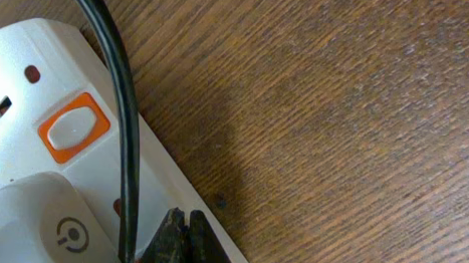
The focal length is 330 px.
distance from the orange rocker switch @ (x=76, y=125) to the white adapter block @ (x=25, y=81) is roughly 2.4 centimetres
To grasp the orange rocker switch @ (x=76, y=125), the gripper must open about 1.5 centimetres.
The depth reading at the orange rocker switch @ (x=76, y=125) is 10.8 centimetres.
